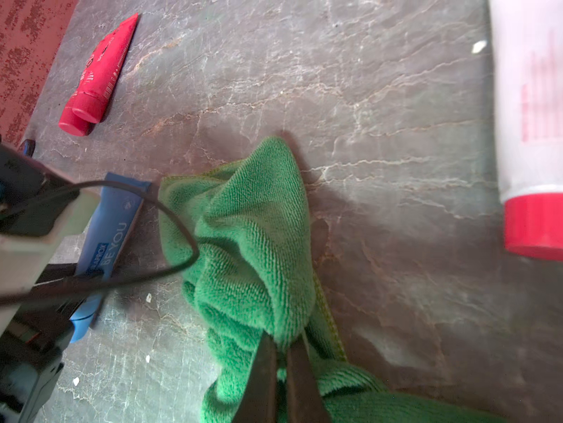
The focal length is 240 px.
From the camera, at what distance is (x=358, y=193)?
0.145m

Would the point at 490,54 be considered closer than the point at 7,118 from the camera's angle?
Yes

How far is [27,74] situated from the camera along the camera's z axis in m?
0.470

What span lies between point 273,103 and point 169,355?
0.662 feet

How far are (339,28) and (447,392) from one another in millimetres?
218

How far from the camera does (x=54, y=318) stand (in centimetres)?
14.8

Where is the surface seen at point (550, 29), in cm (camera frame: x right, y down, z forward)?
(11.9, -7.5, 10.2)

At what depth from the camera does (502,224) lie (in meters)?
0.112

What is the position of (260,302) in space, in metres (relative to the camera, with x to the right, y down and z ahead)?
(-0.008, 0.033, 0.093)

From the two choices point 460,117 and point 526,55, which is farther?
point 460,117

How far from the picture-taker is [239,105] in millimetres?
205

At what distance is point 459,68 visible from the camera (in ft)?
0.436

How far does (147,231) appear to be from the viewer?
8.94 inches

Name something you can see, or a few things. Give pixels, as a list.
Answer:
- green microfibre cloth [253,238]

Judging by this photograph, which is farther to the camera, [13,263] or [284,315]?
[13,263]

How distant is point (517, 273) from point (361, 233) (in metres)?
0.069

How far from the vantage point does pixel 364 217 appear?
141 millimetres

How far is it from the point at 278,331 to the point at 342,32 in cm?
19.1
